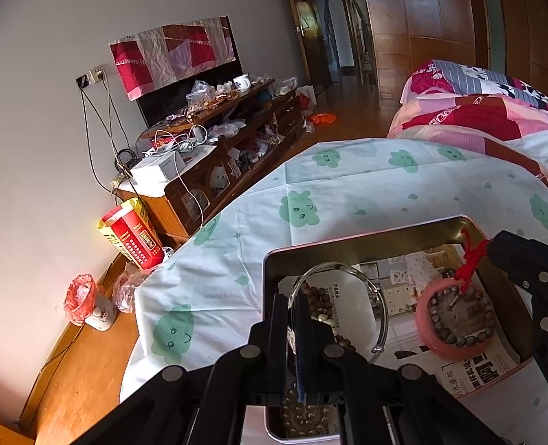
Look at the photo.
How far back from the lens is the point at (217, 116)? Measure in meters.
1.304 m

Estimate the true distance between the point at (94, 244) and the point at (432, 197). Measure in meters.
1.407 m

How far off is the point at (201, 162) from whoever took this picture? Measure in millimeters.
1066 mm

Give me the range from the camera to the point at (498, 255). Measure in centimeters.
9.8 cm

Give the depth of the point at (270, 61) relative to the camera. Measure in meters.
2.029 m

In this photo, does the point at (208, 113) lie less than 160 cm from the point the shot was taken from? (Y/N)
Y

